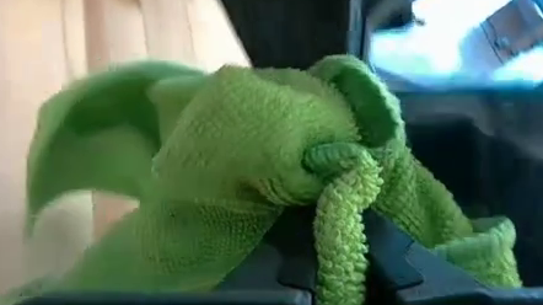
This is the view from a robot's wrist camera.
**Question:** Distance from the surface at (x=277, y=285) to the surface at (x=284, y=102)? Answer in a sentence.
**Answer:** The 3D distance between the surface at (x=284, y=102) and the surface at (x=277, y=285) comes to 4.3 cm.

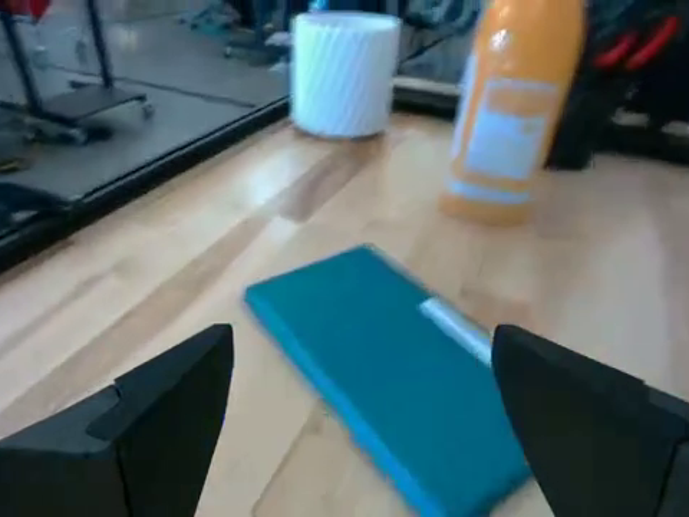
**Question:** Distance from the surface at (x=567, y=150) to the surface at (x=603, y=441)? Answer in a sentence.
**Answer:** The 3D distance between the surface at (x=603, y=441) and the surface at (x=567, y=150) comes to 52.1 cm.

